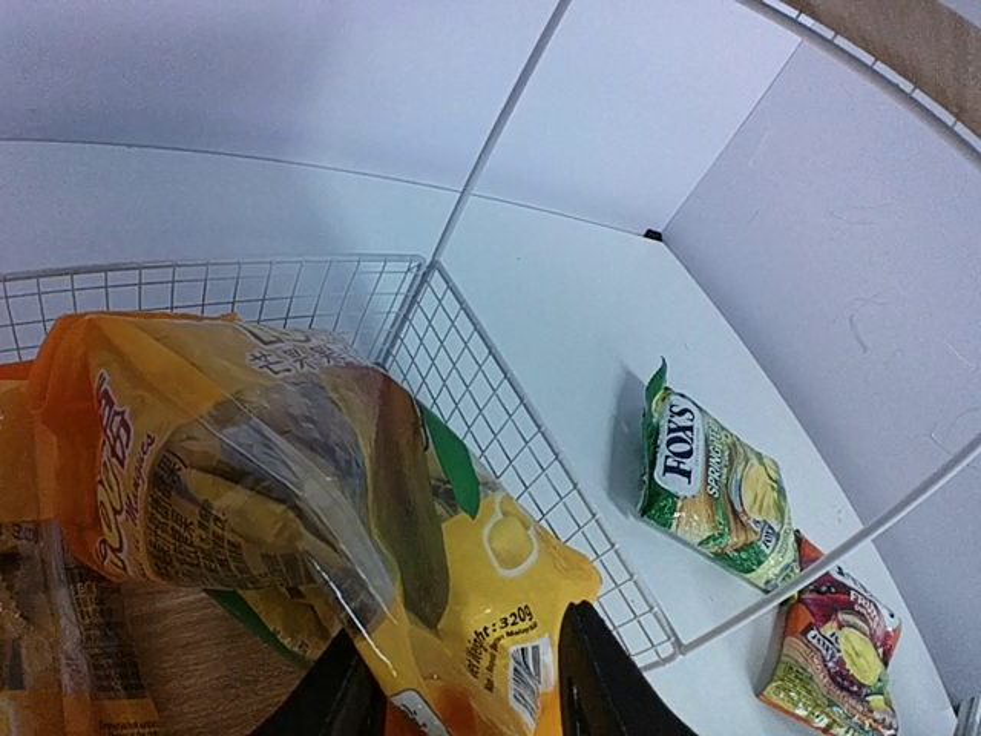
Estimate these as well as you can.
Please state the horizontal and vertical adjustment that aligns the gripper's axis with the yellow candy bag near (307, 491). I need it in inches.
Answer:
left by 1.2 / up by 1.0
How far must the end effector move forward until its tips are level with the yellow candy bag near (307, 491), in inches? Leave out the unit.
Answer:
0.4
